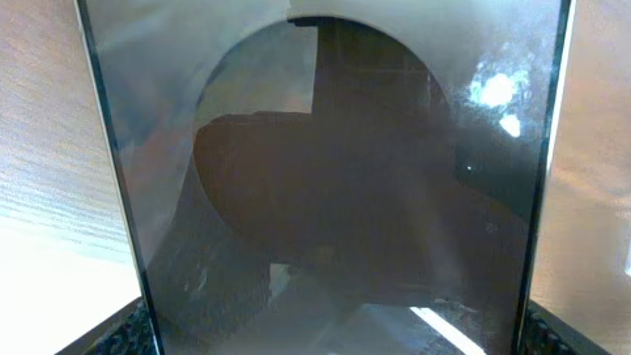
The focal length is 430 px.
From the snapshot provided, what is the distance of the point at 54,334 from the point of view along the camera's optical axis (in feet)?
0.732

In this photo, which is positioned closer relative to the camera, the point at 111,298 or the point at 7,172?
the point at 7,172

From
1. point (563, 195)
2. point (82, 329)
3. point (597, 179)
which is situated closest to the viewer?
point (82, 329)

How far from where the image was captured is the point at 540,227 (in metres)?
0.394

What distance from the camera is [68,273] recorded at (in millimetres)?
223

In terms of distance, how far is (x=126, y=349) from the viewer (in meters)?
0.079

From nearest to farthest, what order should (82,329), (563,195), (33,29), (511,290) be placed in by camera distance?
(511,290) < (33,29) < (82,329) < (563,195)

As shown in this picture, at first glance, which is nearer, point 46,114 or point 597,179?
point 46,114

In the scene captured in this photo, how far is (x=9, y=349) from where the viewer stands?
0.215m

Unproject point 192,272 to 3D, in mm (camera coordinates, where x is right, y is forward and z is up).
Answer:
(-24, 86, -19)

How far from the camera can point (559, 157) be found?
398mm

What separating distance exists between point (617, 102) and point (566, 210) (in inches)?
5.60

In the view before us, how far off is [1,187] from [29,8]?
0.085 m

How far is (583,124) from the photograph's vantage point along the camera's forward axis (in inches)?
16.22

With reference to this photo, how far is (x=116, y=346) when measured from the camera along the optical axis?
7.7 cm

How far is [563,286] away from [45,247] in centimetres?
44.6

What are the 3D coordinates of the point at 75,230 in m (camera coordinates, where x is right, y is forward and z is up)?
(-0.121, 0.223, -0.027)

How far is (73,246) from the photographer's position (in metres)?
0.223

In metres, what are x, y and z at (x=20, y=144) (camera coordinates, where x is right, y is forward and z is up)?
(-0.139, 0.209, 0.016)

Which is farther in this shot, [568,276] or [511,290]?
[568,276]

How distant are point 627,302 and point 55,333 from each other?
1.894 feet

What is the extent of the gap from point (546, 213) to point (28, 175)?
0.408 m

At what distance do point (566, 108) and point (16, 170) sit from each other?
434 mm
